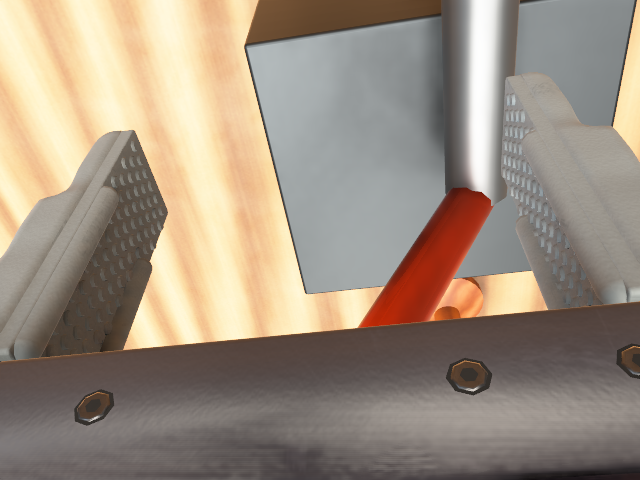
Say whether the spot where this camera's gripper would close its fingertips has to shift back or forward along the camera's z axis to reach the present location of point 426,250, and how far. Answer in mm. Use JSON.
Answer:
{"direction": "forward", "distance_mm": 79}

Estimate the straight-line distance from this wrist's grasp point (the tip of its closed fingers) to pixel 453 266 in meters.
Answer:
0.104

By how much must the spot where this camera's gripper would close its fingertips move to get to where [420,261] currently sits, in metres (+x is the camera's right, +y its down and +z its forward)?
(0.040, 0.033, 0.075)

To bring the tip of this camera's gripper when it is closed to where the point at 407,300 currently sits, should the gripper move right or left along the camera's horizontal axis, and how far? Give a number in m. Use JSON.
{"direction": "right", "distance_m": 0.033}

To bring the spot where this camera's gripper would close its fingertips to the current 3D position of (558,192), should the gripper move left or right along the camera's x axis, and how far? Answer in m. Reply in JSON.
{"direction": "right", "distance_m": 0.042}

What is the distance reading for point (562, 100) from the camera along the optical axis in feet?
0.405

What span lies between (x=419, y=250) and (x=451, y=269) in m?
0.015

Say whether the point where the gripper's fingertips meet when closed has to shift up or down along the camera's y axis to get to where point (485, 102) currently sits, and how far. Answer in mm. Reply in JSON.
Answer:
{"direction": "up", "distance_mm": 32}

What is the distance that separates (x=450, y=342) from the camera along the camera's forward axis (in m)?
0.065

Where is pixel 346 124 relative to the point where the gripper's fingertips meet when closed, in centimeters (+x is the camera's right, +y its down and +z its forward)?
(1.3, -3.2, 12.4)

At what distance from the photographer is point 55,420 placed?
0.065 meters

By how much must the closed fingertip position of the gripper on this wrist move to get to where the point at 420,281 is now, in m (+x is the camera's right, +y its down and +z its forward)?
(0.039, 0.040, 0.068)

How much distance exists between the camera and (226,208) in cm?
44.5

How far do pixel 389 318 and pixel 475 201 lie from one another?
80 millimetres

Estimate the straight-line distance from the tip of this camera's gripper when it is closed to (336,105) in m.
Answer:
0.124

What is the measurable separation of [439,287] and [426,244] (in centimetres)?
2.0

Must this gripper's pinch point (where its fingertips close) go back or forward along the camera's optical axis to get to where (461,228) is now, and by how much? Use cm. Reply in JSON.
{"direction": "forward", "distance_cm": 9.0}

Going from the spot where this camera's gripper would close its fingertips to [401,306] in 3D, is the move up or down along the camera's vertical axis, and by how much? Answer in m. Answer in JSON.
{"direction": "down", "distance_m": 0.049}

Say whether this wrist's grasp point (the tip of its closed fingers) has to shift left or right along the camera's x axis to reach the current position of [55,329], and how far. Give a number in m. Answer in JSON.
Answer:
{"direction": "left", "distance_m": 0.049}

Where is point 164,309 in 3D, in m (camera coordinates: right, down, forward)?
(-0.144, 0.064, 0.520)
